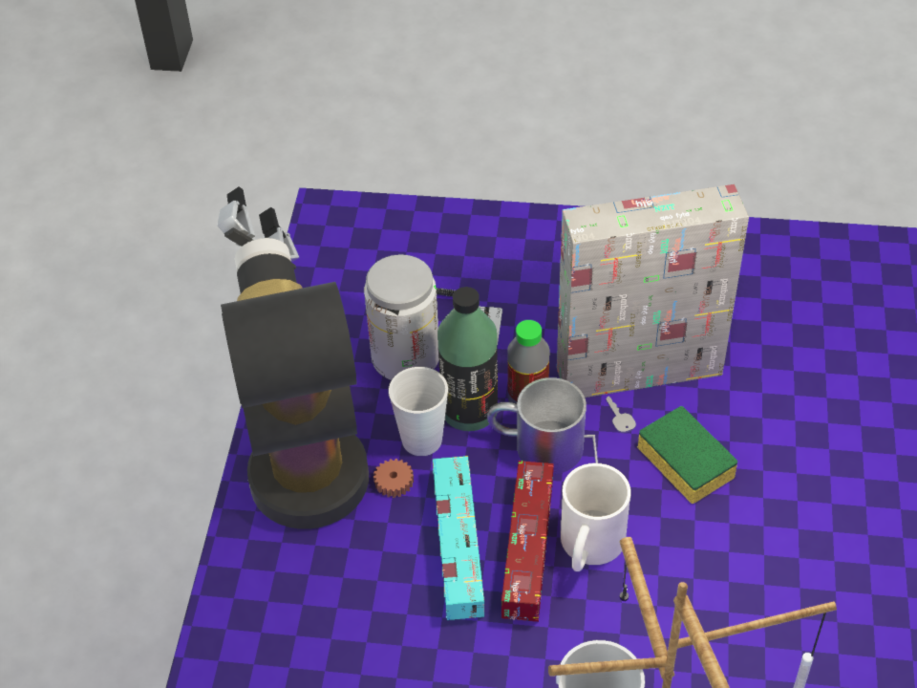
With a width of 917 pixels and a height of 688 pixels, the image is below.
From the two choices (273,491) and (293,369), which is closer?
(293,369)

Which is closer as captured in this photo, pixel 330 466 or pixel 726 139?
pixel 330 466

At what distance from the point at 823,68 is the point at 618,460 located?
1.934 metres

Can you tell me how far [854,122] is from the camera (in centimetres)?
335.6

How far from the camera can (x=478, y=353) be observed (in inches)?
68.80

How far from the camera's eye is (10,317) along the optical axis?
3049 mm

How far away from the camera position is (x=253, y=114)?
11.243 ft

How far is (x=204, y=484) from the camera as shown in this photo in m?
2.772

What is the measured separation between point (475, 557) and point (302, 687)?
23.6cm

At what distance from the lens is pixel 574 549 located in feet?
5.449

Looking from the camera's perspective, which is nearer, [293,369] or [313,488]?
[293,369]

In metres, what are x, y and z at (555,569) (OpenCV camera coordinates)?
(0.110, 0.256, 1.726)

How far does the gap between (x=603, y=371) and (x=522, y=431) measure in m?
0.142

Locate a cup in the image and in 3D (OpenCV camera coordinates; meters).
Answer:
(419, 397), at (-0.046, 0.065, 1.829)

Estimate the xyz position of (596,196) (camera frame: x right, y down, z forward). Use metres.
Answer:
(0.293, -0.313, 3.228)

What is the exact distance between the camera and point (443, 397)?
1767 mm

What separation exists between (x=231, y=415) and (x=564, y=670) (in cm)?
160.4

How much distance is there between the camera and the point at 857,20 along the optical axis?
358.6 cm
